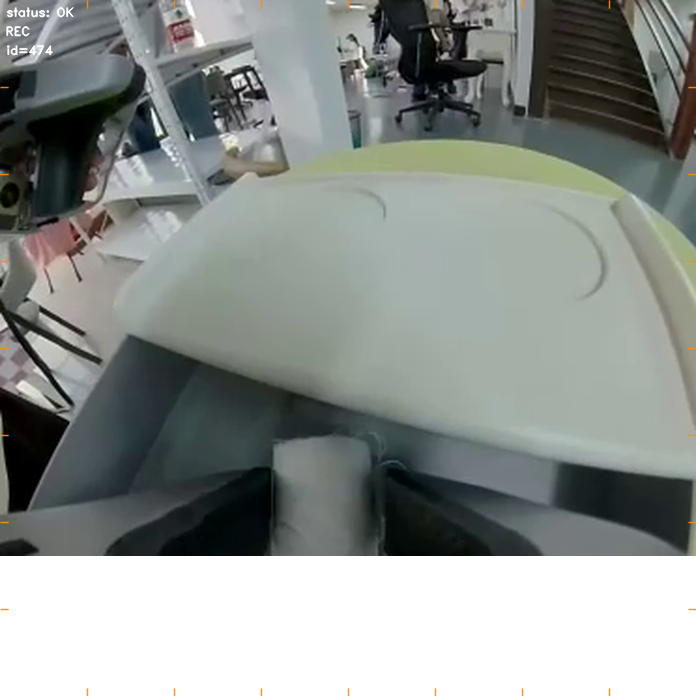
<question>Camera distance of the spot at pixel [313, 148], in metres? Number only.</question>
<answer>1.177</answer>
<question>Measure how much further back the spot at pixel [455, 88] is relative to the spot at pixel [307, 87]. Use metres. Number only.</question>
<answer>0.988</answer>
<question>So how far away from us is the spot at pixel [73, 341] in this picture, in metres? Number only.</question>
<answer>1.431</answer>
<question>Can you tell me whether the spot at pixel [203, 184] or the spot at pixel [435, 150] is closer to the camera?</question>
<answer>spot at pixel [435, 150]</answer>
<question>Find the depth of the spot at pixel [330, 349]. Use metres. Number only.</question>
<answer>0.091</answer>
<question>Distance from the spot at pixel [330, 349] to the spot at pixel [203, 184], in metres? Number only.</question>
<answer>1.040</answer>
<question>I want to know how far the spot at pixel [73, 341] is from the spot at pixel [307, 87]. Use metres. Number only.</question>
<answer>2.111</answer>
